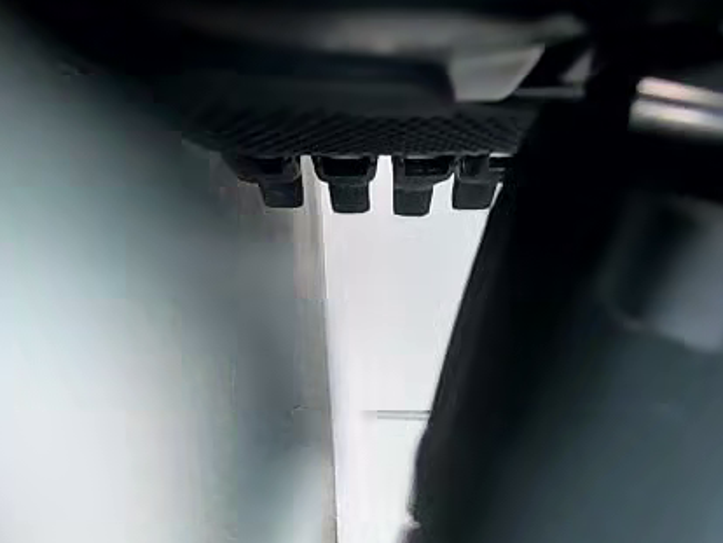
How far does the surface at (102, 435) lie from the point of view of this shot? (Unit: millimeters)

82 mm.

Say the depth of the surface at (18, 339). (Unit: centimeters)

6.6 cm.

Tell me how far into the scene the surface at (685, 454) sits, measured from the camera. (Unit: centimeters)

4.4 cm.

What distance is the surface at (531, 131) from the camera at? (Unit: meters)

0.052 m.

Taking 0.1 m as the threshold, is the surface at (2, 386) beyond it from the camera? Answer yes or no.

No.

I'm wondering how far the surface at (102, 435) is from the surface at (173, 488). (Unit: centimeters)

2.8 cm.

